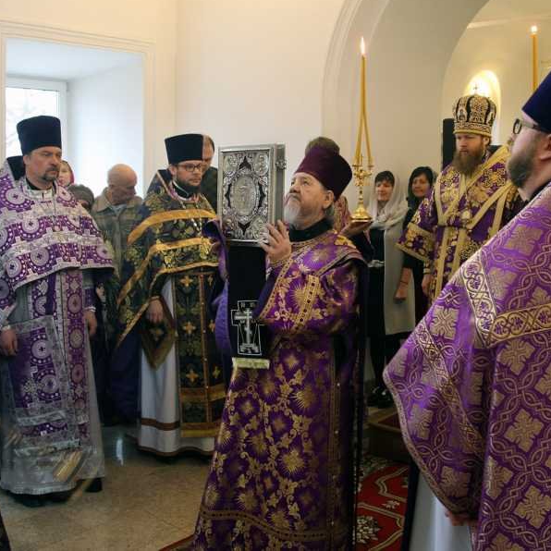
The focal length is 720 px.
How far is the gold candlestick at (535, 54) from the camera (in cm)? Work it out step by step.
Opposite edges: (533, 24), (535, 89)
Actual span ≈ 26.2 cm
Apparent span = √((535 - 533)² + (89 - 24)²) = 65 px
Distance = focal length · actual span / apparent span = 720 · 26.2 / 65 = 290.2 cm
